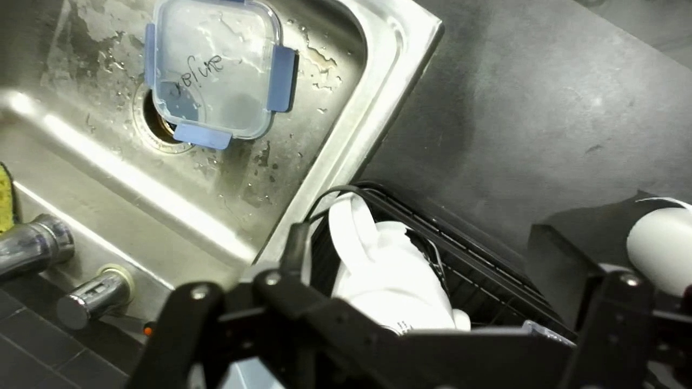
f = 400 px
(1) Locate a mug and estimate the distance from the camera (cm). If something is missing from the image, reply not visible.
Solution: (391,275), 25cm
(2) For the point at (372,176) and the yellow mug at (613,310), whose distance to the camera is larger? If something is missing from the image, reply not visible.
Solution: not visible
